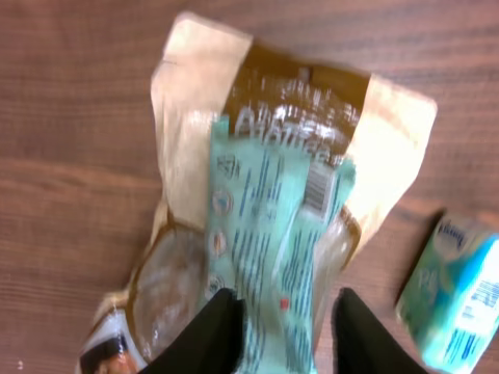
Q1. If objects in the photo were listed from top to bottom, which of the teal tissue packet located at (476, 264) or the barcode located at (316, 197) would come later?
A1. the teal tissue packet

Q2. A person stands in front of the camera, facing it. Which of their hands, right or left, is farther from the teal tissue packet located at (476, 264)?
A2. right

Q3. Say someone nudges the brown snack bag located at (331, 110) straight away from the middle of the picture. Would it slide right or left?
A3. right

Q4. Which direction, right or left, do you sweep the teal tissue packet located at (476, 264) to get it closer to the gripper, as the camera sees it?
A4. left

